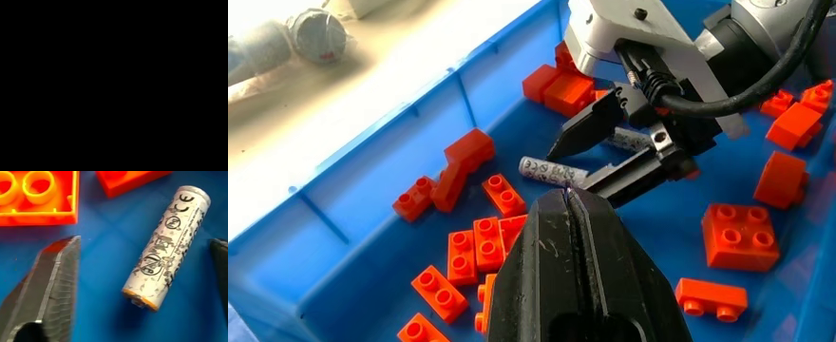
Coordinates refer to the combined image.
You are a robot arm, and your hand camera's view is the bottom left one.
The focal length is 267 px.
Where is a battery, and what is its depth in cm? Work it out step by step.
Pixel: (166, 247)
Edge pixels: (151, 237), (185, 255)
Span in pixels = √((185 - 151)² + (255 - 237)²) = 38 px
Physical span ≈ 1.3 cm
Distance = focal length × physical span / span in pixels = 267 × 1.3 / 38 = 9.1 cm
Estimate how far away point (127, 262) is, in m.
0.105
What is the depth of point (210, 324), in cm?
9.3
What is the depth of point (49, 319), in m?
0.064
